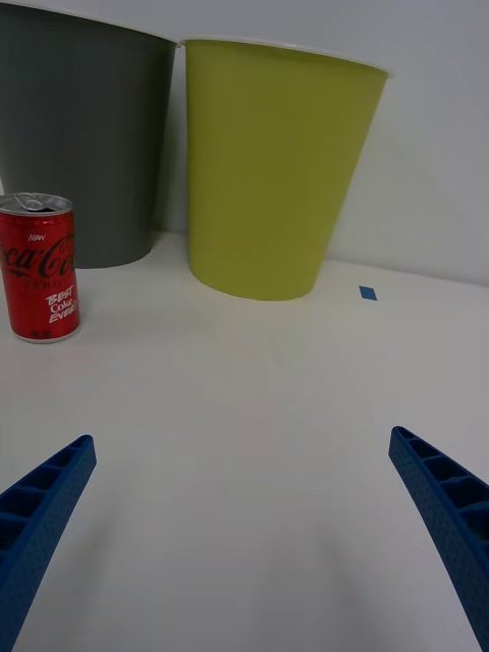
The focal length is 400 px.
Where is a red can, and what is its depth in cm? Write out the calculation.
Pixel: (40, 268)
Opposite edges: (33, 193), (43, 341)
Span in pixels = sqrt((43 - 33)^2 + (341 - 193)^2) = 148 px
Actual span: about 11.1 cm
Depth = focal length * actual span / span in pixels = 400 * 11.1 / 148 = 30.0 cm
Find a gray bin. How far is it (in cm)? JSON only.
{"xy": [83, 154], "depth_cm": 37.9}
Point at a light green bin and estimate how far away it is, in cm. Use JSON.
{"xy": [275, 174], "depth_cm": 36.5}
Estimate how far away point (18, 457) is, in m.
0.22
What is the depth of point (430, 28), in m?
0.45
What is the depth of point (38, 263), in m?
0.28
